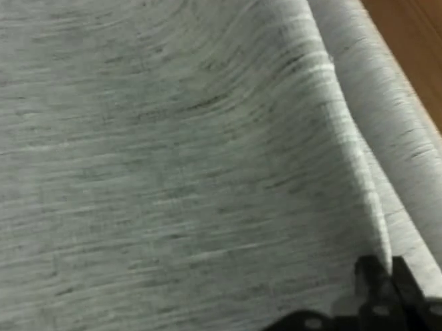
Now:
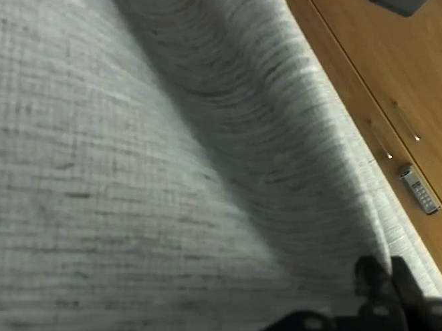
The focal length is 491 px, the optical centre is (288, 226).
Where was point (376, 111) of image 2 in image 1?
out of view
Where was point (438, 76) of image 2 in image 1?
out of view
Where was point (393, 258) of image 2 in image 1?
on the gripper
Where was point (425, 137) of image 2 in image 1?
out of view
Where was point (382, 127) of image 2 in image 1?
out of view
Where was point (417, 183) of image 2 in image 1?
out of view
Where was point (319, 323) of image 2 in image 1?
on the gripper
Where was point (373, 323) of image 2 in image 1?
on the gripper
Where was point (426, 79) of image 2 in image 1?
out of view
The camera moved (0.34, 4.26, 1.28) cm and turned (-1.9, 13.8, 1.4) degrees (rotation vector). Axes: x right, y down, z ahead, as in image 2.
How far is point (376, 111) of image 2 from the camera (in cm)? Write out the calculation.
Same point in image 1: out of view, so can't triangulate
Estimated depth ≈ 120.6 cm
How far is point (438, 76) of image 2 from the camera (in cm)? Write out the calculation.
Same point in image 1: out of view, so can't triangulate
Estimated depth ≈ 112.8 cm
